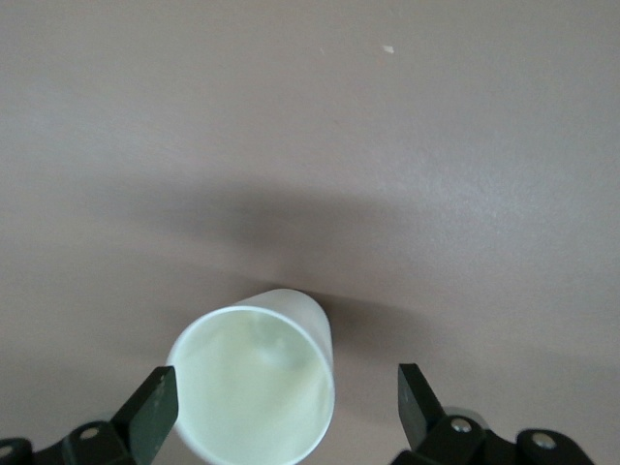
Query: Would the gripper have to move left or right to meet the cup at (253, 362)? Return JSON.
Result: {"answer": "left"}
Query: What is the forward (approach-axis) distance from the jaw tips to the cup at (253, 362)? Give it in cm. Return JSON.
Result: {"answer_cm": 6.2}
